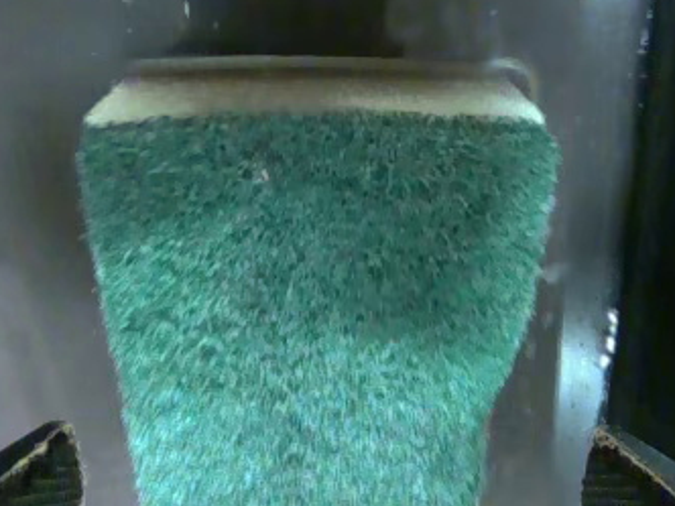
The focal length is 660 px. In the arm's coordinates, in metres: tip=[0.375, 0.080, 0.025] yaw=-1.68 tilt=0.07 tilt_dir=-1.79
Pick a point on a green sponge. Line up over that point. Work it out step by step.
Green sponge: pixel (320, 198)
Spot straight below the gripper: (328, 461)
Offset right in the image ≈ 0.000 m
Offset up in the image ≈ 0.041 m
Image right, in the arm's axes = (cos(yaw), sin(yaw)) = (cos(-1.68), sin(-1.68)) = (-0.109, -0.994)
Image up, in the arm's axes = (-sin(yaw), cos(yaw)) = (0.994, -0.109)
Move = offset right × image right + offset up × image up = 0.000 × (-0.109, -0.994) + 0.041 × (0.994, -0.109) = (0.041, -0.004) m
Target = tip + move = (0.375, 0.080) + (0.041, -0.004) = (0.416, 0.076) m
Length of the move = √(0.041² + (-0.004)²) = 0.041 m
Lined up before moving (within 0.02 m)? 0.041 ≥ 0.02, so no
